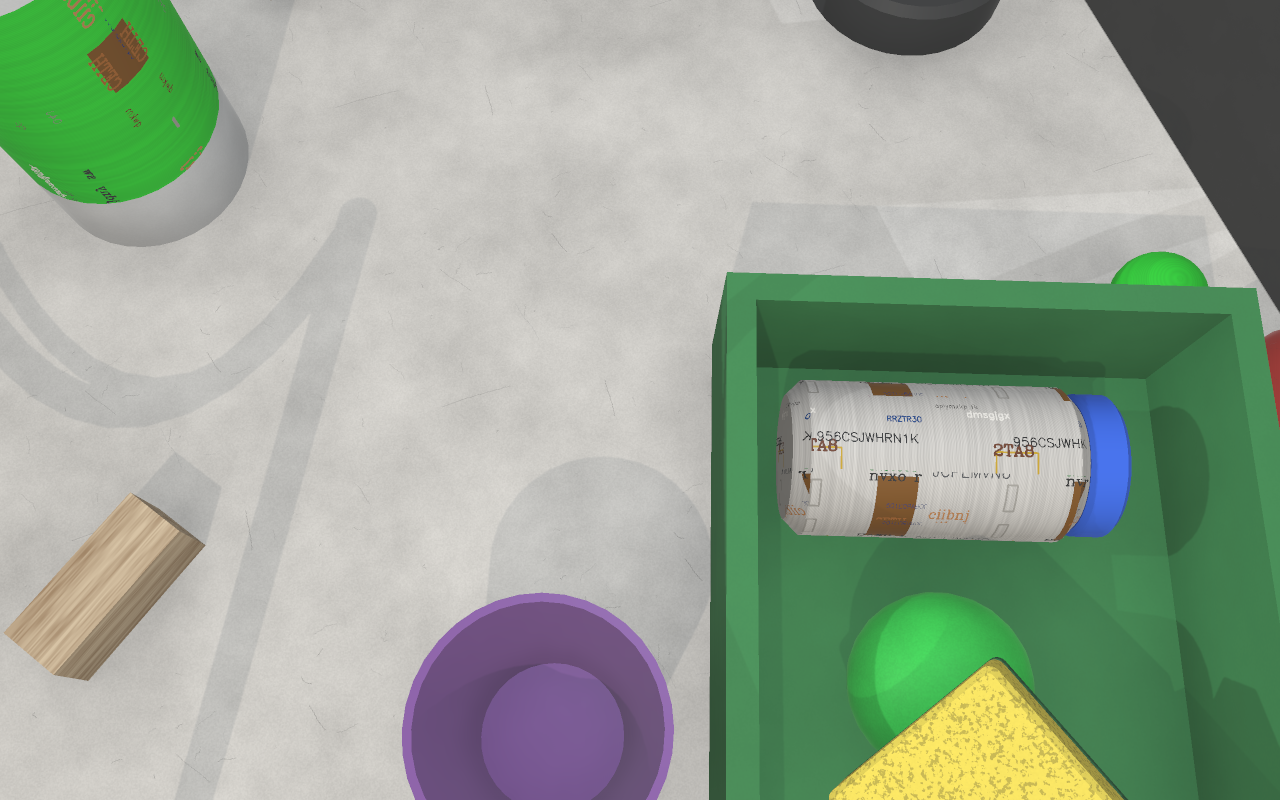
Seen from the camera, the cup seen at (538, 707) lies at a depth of forty-three centimetres.
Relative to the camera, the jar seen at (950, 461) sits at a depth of forty-one centimetres.
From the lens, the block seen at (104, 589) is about forty-two centimetres away.
